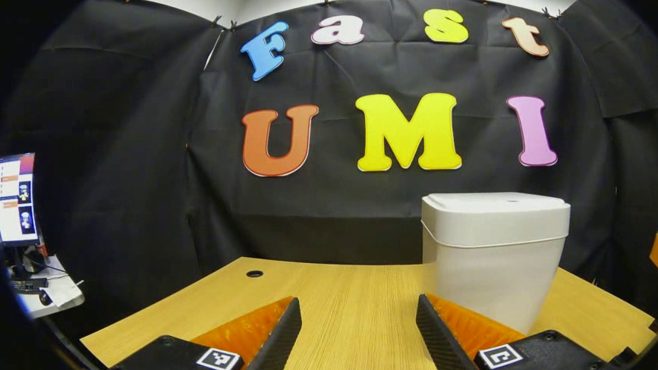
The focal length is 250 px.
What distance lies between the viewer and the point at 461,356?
62mm

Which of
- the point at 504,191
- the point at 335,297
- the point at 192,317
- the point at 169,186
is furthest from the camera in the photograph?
the point at 169,186

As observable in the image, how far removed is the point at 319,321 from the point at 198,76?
1.101 m

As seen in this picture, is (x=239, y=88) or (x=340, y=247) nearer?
(x=340, y=247)

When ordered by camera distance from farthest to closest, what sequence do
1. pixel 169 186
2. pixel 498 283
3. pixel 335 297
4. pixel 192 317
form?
pixel 169 186
pixel 335 297
pixel 192 317
pixel 498 283

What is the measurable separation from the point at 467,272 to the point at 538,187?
640 millimetres

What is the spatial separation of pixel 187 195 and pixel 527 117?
1254 millimetres

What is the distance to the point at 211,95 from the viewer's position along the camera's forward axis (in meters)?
0.847

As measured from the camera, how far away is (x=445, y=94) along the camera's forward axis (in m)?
0.683

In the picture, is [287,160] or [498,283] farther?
[287,160]

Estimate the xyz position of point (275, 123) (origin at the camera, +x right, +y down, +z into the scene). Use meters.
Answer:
(-0.185, -0.240, 0.794)

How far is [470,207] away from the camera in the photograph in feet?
0.704

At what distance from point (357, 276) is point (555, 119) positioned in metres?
0.890

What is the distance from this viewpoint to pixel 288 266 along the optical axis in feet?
2.247

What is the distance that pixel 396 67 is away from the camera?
2.398 feet

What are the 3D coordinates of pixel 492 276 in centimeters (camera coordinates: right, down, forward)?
(17.5, 11.2, 20.2)

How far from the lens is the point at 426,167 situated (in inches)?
27.40

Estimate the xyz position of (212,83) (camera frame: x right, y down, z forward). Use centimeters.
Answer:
(-49.7, -48.5, 85.3)

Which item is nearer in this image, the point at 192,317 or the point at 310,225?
the point at 192,317

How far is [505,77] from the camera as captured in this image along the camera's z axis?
607 mm

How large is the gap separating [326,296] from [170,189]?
70.6cm

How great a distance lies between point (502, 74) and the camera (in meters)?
0.610

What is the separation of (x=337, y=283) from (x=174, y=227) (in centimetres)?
65.0
